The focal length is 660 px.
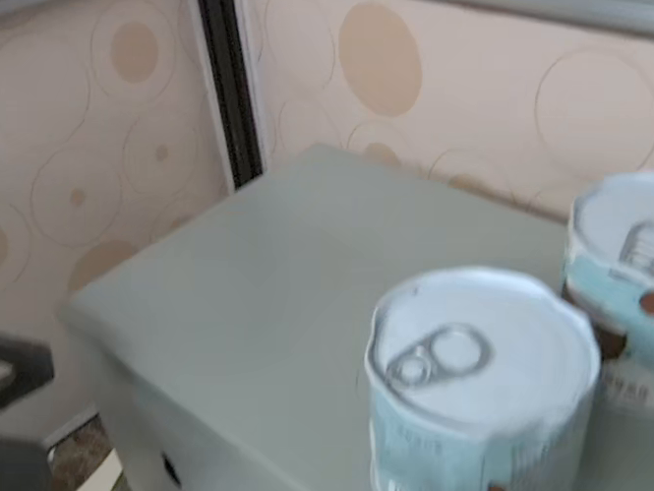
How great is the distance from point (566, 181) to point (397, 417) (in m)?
0.435

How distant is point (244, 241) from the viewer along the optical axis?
0.380 metres

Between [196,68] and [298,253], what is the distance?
500 mm

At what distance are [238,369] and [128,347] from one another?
5.8 centimetres

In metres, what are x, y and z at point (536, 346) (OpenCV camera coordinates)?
(0.068, 0.031, 0.210)

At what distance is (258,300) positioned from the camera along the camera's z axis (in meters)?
0.337

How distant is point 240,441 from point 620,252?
0.537ft

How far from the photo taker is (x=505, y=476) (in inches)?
7.54

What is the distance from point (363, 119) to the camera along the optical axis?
2.364ft

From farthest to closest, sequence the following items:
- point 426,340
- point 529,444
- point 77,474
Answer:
point 77,474 > point 426,340 > point 529,444

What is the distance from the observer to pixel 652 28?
440 mm

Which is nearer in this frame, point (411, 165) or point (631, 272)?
point (631, 272)

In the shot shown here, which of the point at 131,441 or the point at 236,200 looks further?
the point at 236,200

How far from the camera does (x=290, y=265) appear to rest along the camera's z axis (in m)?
0.359

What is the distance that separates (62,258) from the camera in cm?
74.8

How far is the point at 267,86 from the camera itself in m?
0.810

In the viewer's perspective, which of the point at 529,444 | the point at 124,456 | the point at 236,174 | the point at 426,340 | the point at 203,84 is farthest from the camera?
the point at 236,174

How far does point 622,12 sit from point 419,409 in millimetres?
364

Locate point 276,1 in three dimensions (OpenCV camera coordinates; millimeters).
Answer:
(-51, -240, 732)

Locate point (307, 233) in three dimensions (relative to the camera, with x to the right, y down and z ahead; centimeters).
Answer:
(-1.0, -0.5, 38.0)

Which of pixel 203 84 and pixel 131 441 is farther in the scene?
pixel 203 84

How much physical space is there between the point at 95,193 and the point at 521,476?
0.654 meters

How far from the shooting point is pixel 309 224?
0.387m
